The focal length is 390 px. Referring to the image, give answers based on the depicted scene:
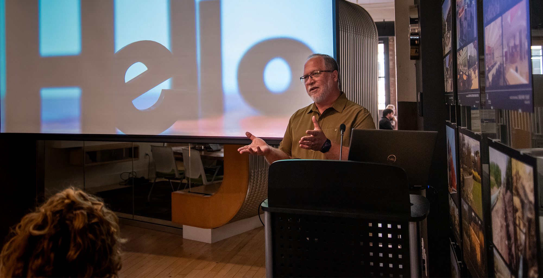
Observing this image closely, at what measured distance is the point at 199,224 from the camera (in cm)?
393

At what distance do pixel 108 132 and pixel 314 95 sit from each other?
201 cm

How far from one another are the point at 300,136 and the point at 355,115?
0.35m

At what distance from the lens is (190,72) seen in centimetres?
318

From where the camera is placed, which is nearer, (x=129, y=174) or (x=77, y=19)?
(x=77, y=19)

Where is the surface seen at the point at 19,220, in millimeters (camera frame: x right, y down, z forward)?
(-2557, 827, 3967)

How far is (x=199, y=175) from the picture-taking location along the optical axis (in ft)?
13.7

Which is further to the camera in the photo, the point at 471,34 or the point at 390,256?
the point at 471,34

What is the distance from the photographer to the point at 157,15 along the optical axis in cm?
324

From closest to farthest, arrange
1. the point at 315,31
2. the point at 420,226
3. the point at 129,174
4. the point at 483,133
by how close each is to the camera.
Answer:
the point at 483,133
the point at 420,226
the point at 315,31
the point at 129,174

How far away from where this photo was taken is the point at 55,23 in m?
3.58

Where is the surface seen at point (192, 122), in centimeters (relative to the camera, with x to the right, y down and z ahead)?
(-65, -14, 319)

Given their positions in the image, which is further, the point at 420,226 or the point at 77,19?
the point at 77,19

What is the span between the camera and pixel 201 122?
3.16m

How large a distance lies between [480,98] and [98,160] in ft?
14.6

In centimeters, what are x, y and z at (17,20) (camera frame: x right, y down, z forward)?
(-238, -111, 366)

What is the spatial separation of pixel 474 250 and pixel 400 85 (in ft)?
6.77

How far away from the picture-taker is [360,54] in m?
3.15

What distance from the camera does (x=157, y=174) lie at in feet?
15.1

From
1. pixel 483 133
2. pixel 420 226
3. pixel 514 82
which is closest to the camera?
pixel 514 82

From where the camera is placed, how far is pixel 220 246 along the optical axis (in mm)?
3809

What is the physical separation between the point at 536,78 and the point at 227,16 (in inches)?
97.6

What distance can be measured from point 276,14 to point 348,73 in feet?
2.31
